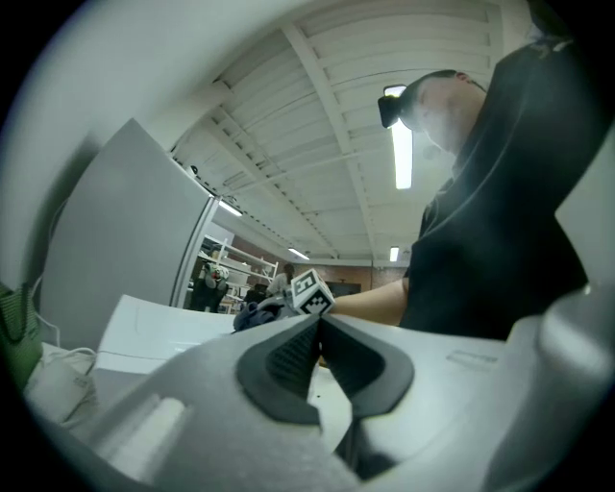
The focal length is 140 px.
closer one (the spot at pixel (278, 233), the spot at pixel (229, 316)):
the spot at pixel (229, 316)
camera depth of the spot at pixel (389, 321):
0.301 m
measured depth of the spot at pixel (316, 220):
3.468 m
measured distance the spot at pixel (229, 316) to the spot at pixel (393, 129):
1.655 m
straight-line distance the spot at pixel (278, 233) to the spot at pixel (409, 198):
3.550 m
